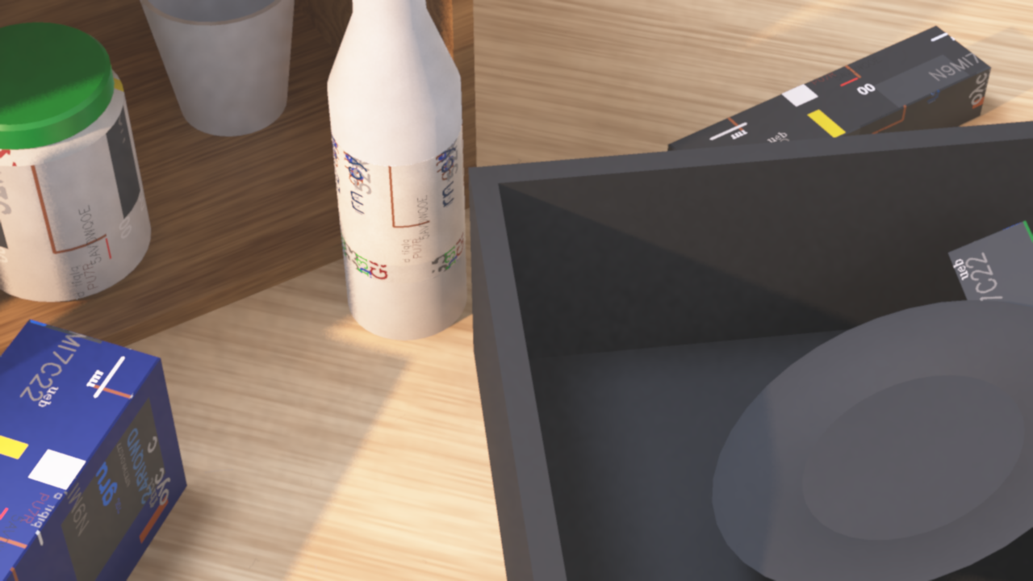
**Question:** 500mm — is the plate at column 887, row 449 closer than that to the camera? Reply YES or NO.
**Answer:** NO

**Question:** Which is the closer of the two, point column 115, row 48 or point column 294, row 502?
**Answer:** point column 294, row 502

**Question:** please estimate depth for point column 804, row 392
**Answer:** 808mm

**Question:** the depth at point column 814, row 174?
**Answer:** 828mm

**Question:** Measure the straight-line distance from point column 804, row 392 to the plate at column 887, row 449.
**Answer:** 56mm

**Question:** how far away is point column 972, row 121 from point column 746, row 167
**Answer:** 255mm

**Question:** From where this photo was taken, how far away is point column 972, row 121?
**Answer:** 1021mm

